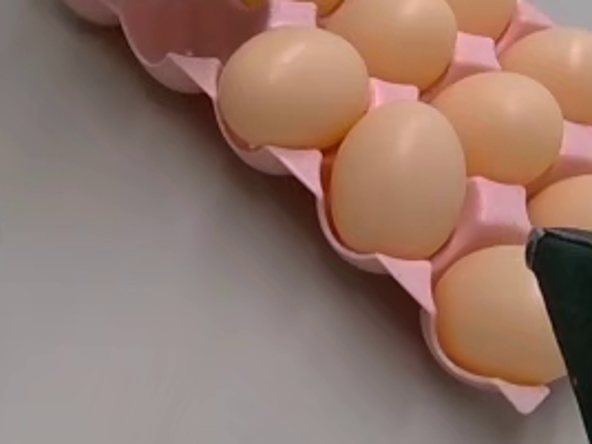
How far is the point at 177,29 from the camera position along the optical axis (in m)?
0.292

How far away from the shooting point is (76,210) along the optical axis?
10.28 inches

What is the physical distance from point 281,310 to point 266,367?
0.021 meters

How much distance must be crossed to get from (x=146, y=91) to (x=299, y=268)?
83mm

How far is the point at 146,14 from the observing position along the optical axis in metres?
0.284

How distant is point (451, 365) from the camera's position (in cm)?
25.0

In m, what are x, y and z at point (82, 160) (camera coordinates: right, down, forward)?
(-0.068, -0.020, 0.274)

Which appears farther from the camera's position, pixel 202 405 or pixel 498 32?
pixel 498 32

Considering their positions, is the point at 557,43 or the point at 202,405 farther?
the point at 557,43

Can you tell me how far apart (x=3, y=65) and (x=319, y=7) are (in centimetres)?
11.0

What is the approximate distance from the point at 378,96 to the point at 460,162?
38mm

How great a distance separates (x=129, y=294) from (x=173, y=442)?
0.046 metres

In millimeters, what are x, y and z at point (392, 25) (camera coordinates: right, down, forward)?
(31, -64, 285)

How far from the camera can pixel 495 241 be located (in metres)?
0.265

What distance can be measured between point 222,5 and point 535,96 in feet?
0.356

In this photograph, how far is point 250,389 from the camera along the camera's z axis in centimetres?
24.3

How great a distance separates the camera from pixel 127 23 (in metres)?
0.275

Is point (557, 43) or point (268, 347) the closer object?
point (268, 347)

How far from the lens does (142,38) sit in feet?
0.918

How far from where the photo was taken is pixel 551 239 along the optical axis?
0.328 ft

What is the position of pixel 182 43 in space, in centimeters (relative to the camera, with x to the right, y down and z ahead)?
(-3.9, -6.1, 29.3)
